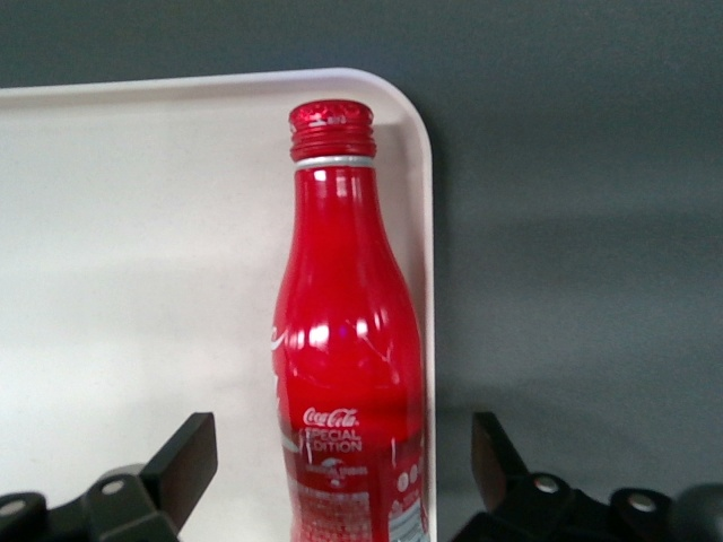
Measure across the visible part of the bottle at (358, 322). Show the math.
Real size: about 5.1 cm
Opposite edges: (272, 330), (415, 317)
Size in the image = sqrt((415 - 272)^2 + (330 - 317)^2) = 144 px
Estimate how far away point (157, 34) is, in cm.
18.1
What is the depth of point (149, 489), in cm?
10.5
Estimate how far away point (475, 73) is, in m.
0.174
